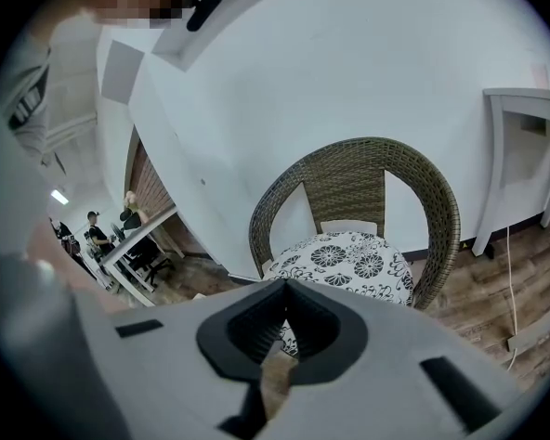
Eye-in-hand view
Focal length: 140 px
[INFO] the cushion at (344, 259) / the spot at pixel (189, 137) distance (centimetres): 74.9
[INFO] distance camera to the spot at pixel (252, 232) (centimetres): 49.5
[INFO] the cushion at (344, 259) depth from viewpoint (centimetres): 37.7
